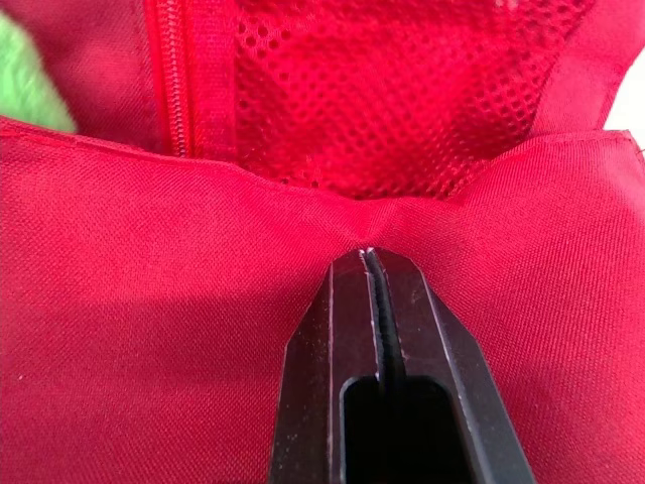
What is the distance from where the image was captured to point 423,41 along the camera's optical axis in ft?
0.318

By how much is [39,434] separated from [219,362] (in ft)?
0.111

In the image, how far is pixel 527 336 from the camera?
0.278ft

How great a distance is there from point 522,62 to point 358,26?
0.149ft

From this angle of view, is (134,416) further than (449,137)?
No

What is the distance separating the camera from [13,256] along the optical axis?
0.081m

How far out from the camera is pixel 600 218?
0.095 meters

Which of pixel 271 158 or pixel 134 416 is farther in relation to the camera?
pixel 271 158

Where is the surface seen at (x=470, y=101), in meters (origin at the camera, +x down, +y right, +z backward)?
(-0.038, 0.040, -0.105)

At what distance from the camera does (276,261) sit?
92mm

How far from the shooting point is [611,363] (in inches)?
3.15

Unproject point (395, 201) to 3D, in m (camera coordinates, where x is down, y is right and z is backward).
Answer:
(-0.012, 0.021, -0.111)

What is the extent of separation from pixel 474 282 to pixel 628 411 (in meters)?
0.038

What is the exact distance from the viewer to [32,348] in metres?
0.077

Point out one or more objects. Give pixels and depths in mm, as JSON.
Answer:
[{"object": "red zipper", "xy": [166, 81], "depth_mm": 92}]

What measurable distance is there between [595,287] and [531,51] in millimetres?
62

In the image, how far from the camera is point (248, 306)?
8.8 cm
